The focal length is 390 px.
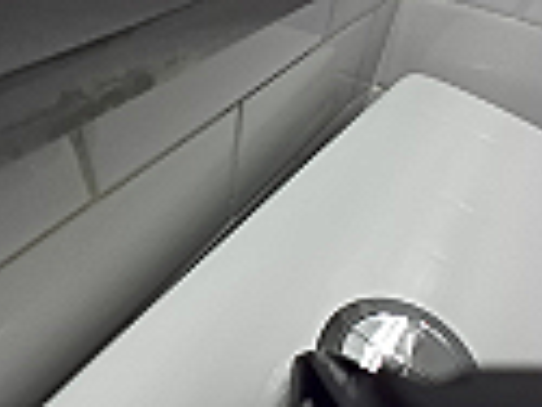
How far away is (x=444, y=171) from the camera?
0.24 metres

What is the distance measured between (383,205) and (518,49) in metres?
0.19

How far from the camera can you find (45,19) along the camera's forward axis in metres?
0.08

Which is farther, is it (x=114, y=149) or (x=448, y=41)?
(x=448, y=41)

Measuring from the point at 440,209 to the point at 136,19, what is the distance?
0.18m

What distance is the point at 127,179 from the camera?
135mm

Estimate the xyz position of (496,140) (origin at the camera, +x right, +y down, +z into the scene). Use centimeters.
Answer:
(15.1, -4.2, 26.9)

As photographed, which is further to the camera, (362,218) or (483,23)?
(483,23)

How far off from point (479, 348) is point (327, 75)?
0.18 metres

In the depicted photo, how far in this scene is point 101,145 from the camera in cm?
11.6

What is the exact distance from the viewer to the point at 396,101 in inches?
11.55

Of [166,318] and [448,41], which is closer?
[166,318]

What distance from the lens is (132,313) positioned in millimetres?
179

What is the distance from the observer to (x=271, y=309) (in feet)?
0.54

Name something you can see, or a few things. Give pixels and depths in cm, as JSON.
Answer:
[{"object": "round chrome flush button", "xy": [392, 339], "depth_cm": 15.6}]

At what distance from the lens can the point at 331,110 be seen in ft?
1.01

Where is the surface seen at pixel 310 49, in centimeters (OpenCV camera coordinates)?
(2.1, -8.6, 22.0)

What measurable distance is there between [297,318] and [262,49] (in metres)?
0.12
